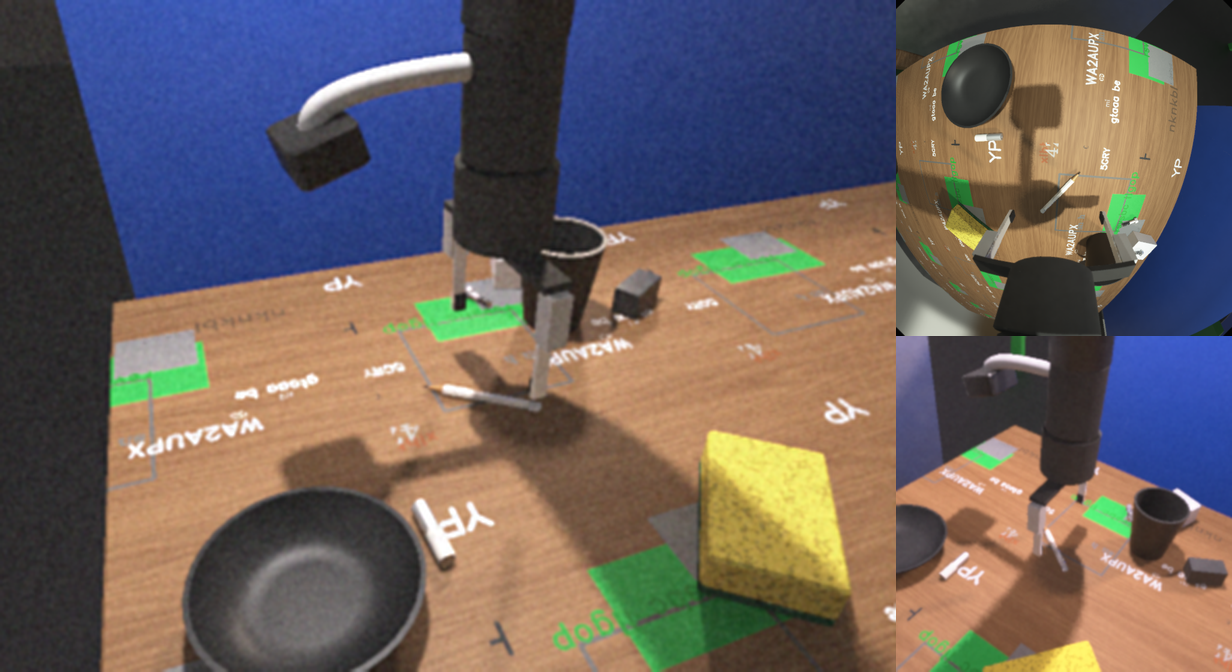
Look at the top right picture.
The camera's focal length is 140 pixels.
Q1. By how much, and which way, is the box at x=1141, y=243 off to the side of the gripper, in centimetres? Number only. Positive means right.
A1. 15.4

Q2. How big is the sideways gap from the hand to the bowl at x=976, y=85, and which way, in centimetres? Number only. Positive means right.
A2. -12.0

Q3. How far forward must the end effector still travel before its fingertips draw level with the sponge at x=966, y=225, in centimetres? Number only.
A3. 1.7

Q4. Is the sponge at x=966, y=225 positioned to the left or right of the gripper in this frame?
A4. left

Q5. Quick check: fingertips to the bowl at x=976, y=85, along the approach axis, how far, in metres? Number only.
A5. 0.041

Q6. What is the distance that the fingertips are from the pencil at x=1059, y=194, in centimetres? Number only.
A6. 4.2

